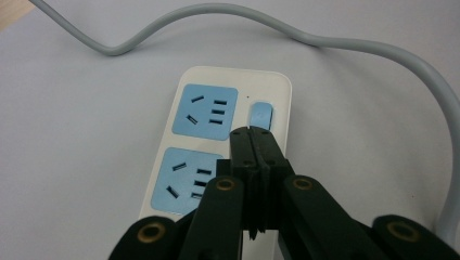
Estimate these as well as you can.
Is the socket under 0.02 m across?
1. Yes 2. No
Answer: 2
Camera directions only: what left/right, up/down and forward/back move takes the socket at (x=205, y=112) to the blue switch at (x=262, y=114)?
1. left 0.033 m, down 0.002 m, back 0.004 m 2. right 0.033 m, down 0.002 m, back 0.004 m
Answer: 2
